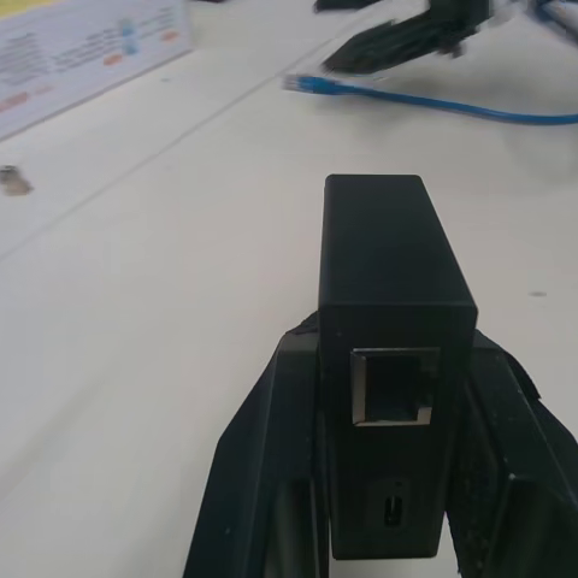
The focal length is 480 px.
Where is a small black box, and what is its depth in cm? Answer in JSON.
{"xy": [397, 310], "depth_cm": 6.2}
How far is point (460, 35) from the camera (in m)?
0.298
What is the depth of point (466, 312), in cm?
6.3
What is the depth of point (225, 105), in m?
0.321
